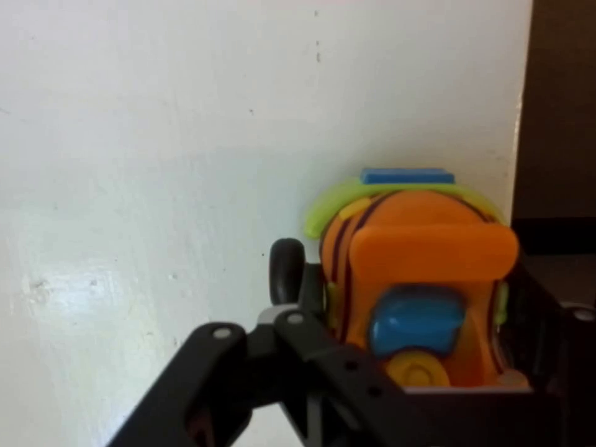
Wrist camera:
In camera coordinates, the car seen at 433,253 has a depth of 12.9 centimetres.
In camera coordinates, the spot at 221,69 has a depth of 17.4 centimetres.
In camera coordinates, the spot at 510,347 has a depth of 14.8 centimetres.
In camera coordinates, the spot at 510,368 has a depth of 14.4 centimetres.
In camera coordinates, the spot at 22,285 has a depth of 20.3 centimetres.
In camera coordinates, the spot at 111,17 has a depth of 17.1 centimetres.
